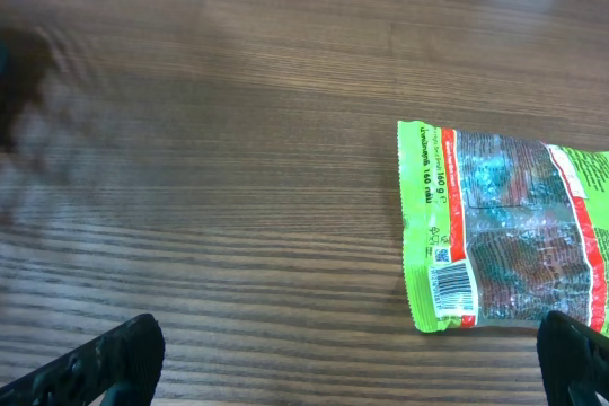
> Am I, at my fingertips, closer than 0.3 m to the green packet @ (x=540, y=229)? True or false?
true
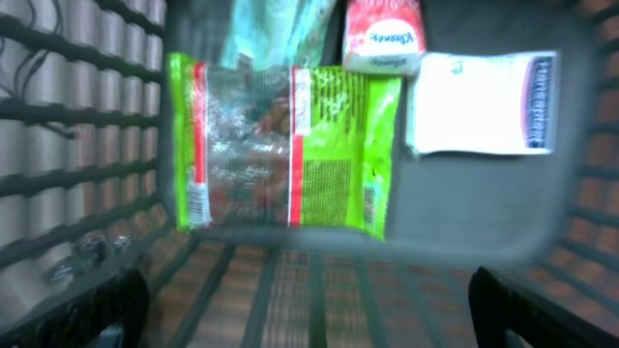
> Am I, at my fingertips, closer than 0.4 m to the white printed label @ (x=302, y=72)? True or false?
true
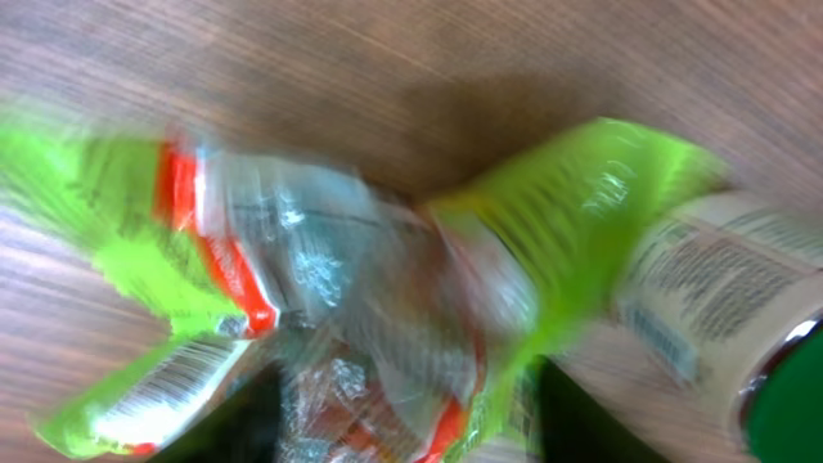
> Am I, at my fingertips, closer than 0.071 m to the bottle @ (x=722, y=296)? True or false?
false
